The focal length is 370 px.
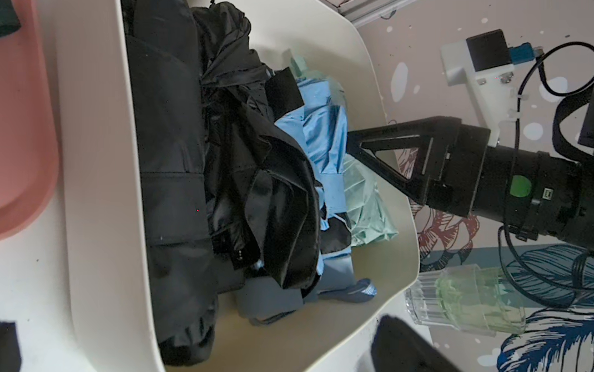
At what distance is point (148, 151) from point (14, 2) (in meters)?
0.11

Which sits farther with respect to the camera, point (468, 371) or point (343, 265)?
point (468, 371)

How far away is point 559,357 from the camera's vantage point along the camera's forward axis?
2.258ft

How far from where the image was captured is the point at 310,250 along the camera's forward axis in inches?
9.23

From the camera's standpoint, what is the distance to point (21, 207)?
154mm

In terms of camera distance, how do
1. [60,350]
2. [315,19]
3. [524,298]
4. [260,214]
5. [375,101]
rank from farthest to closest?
[524,298], [375,101], [315,19], [260,214], [60,350]

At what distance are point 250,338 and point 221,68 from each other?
0.16 m

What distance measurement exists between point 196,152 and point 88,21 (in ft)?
0.26

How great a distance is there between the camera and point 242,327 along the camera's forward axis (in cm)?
27.2

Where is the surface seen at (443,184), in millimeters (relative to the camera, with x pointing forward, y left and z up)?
(325, -105, 4)

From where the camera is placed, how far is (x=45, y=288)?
167 mm

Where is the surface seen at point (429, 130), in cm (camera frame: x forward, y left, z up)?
(32.1, -9.7, 4.2)

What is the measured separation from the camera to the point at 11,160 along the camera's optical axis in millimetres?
154

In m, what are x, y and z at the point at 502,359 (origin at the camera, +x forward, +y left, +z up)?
(0.721, -0.295, -0.237)

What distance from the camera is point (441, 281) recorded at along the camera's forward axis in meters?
0.61

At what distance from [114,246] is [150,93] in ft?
0.22

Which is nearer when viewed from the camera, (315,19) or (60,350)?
(60,350)

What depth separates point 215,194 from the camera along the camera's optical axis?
0.693 feet

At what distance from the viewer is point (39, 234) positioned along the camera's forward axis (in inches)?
6.57

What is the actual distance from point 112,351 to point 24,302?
51 millimetres

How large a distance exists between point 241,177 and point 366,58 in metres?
0.30

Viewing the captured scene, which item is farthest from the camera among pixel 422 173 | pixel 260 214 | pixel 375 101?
pixel 375 101

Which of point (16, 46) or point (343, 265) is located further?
point (343, 265)
